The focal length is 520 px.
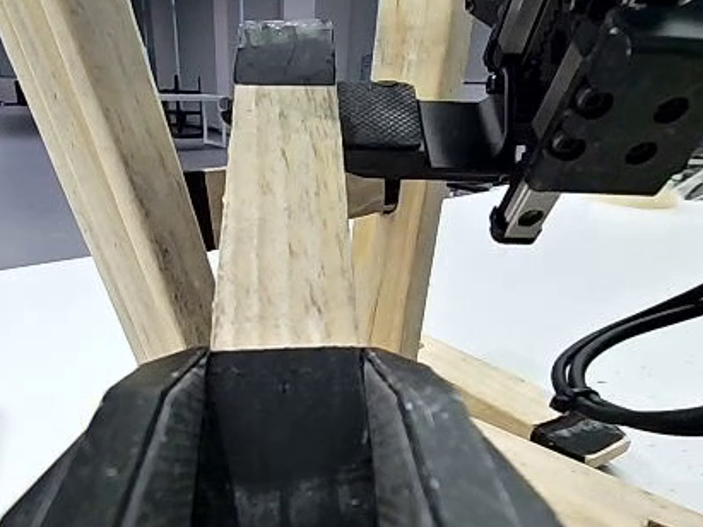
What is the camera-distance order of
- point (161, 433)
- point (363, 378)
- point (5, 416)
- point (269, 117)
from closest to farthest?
point (161, 433) < point (363, 378) < point (269, 117) < point (5, 416)

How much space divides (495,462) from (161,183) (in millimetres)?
109

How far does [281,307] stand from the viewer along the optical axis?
3.96 inches

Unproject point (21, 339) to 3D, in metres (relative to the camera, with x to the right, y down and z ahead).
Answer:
(-0.236, 0.053, 0.347)

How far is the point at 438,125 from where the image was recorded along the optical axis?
0.179 meters

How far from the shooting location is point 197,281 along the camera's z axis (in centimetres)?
14.0

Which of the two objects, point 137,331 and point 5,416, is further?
point 5,416

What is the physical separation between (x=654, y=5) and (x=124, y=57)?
0.118 meters

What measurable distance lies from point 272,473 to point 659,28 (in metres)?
0.119

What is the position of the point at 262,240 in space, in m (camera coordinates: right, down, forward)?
(-0.019, -0.005, 0.112)

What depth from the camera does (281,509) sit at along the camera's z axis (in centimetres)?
7.7

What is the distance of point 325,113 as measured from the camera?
13.3cm

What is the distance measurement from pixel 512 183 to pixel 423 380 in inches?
4.13

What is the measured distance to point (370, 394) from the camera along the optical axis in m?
0.085

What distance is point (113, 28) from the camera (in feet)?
0.419

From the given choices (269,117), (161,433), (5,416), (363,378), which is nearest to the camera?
(161,433)

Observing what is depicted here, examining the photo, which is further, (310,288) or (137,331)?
(137,331)

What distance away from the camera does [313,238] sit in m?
0.114

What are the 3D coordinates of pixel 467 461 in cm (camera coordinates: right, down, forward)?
(1.4, 2.3, 6.0)

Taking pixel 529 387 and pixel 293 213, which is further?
pixel 529 387

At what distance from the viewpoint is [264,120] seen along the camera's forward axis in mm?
131

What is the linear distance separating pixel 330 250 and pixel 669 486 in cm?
24.3

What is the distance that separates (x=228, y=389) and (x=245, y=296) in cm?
2.1
